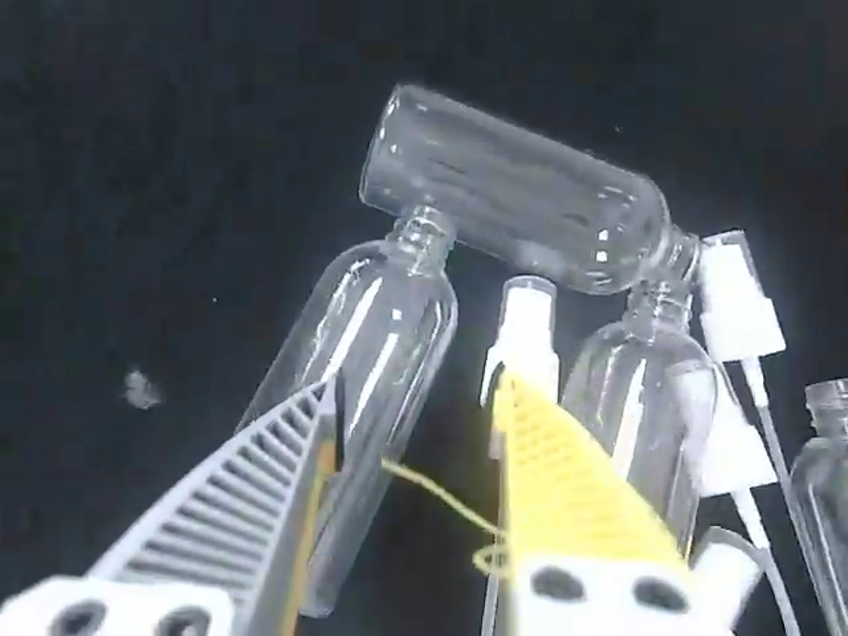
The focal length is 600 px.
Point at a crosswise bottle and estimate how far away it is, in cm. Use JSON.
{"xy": [517, 192], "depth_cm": 18.0}
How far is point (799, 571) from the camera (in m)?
0.188
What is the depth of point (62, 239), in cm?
19.0
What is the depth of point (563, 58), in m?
0.246
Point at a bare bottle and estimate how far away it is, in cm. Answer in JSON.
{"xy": [365, 338], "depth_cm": 15.9}
